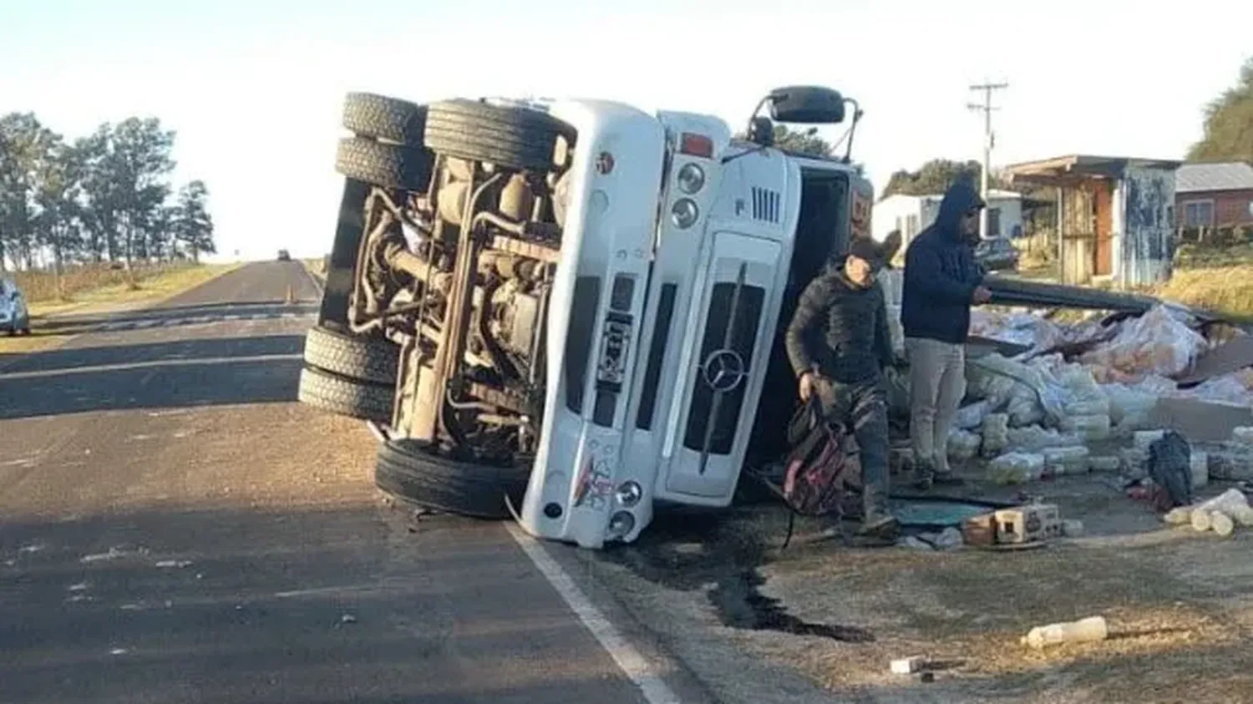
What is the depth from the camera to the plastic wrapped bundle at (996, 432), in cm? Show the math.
Opposite edges: (993, 413), (992, 457)
Physical span across the view ~ 30.5 cm
Span in the image = sqrt((993 - 992)**2 + (457 - 413)**2) = 44 px
Focal length ~ 1770 px
Distance = focal length * physical span / span in the image = 1770 * 30.5 / 44 = 1226.9 cm
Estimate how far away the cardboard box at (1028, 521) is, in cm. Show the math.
Opposite edges: (995, 527), (1062, 521)
Physical span across the view ~ 34.5 cm
Span in the image = sqrt((1062 - 995)**2 + (527 - 521)**2) = 67 px
Distance = focal length * physical span / span in the image = 1770 * 34.5 / 67 = 911.4 cm
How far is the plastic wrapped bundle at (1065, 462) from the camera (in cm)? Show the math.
Opposite edges: (1044, 462), (1089, 459)
Physical span across the view ~ 29.7 cm
Span in the image = sqrt((1089 - 1044)**2 + (462 - 459)**2) = 45 px
Distance = focal length * physical span / span in the image = 1770 * 29.7 / 45 = 1168.2 cm
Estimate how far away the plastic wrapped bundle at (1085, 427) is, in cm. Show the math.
Opposite edges: (1061, 427), (1110, 425)
Physical span across the view ~ 35.9 cm
Span in the image = sqrt((1110 - 1061)**2 + (427 - 425)**2) = 49 px
Distance = focal length * physical span / span in the image = 1770 * 35.9 / 49 = 1296.8 cm
